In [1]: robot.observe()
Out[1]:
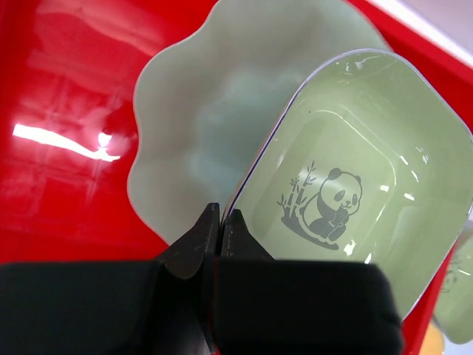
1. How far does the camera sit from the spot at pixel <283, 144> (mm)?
Roughly 171 millimeters.
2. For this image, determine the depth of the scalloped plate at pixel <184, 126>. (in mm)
Roughly 204 millimeters.
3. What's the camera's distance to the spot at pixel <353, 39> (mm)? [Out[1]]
Roughly 211 millimeters.
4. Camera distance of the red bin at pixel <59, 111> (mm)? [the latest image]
Roughly 216 millimeters.
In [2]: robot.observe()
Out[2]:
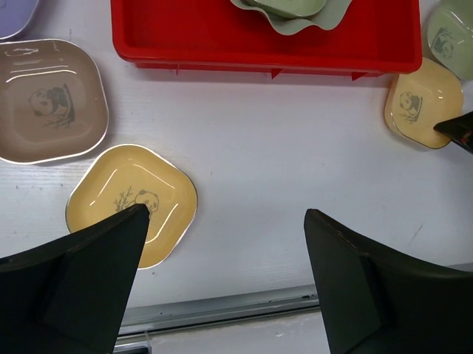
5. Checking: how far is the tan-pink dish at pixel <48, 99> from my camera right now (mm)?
Roughly 372 millimeters.
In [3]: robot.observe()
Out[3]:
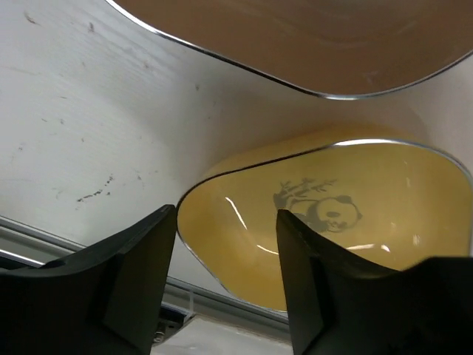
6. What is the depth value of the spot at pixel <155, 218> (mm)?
Roughly 123 millimeters.
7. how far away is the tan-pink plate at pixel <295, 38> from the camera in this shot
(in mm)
Roughly 112 millimeters.
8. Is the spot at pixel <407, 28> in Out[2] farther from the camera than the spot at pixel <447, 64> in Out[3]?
Yes.
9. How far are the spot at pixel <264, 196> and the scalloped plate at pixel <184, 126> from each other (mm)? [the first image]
Roughly 78 millimeters.
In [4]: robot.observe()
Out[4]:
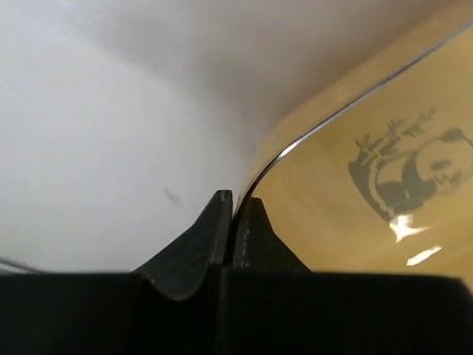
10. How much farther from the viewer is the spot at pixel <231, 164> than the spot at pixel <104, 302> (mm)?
Roughly 152 millimeters.
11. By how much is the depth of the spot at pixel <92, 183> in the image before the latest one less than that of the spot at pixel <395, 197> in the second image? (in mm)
323 millimeters.
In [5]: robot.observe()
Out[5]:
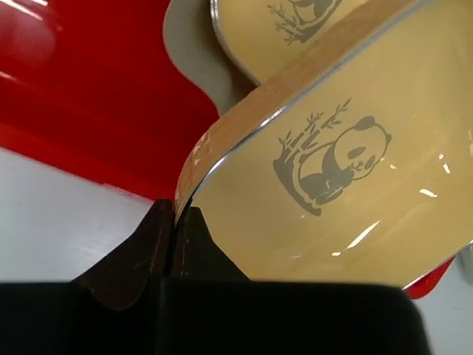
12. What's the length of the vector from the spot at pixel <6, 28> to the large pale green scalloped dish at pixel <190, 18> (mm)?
Roughly 116 millimeters.
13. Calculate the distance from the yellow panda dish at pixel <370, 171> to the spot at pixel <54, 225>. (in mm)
Roughly 227 millimeters.
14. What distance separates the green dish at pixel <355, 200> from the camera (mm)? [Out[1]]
Roughly 186 millimeters.
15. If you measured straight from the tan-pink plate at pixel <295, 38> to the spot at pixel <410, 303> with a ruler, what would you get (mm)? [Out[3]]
Roughly 102 millimeters.
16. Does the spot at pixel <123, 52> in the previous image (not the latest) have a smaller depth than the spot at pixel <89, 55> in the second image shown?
Yes.
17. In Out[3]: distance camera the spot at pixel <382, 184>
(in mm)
Roughly 162 millimeters.
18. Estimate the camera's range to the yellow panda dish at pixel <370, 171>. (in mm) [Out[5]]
Roughly 188 millimeters.
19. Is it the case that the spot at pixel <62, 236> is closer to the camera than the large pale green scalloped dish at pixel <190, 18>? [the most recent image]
No.
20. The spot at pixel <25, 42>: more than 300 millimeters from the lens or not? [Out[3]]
No.
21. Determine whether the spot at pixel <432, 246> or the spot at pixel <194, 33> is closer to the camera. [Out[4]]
The spot at pixel <194, 33>.
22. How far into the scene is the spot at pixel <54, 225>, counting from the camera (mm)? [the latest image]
Roughly 306 millimeters.
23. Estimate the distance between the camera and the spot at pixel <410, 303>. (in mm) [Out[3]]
Roughly 40 millimeters.
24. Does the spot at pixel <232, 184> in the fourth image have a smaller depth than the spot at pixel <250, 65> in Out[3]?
No.
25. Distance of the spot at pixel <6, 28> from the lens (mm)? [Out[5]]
Roughly 246 millimeters.
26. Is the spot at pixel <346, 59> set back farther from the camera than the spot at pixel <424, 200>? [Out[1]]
No.
